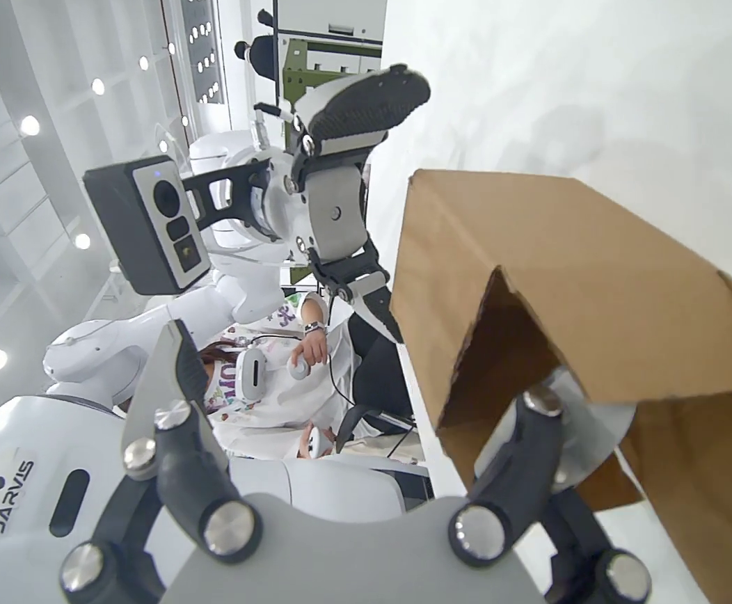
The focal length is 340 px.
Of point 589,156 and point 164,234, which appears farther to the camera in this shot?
point 164,234

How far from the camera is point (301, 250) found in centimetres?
22.0

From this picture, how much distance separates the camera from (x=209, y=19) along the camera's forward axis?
4.696 m

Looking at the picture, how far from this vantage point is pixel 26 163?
3406mm

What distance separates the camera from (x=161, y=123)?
5164 mm

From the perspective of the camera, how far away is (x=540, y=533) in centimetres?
19.2

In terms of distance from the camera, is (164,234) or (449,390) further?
(164,234)

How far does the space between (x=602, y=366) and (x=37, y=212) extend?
5260mm

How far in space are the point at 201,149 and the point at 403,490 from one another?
22.85 inches

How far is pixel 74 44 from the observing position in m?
3.570

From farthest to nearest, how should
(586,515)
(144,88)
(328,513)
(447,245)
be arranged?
1. (144,88)
2. (328,513)
3. (447,245)
4. (586,515)

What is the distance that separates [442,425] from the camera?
135mm

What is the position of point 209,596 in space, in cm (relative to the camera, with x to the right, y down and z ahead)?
(-2.4, 4.6, 4.9)

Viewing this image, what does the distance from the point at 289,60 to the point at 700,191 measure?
35.23 inches

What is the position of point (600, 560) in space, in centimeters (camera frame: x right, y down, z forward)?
(4.9, 5.4, 6.4)

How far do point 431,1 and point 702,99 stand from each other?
0.995 feet

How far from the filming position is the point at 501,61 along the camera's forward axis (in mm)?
200

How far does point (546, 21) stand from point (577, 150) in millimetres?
77

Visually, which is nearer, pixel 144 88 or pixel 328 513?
pixel 328 513

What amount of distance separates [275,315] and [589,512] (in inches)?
39.32

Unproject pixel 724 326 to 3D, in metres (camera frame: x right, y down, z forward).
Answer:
(0.093, 0.007, 0.077)

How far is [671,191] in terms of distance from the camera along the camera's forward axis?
107 mm

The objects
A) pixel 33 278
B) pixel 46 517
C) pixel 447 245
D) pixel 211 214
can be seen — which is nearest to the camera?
pixel 447 245
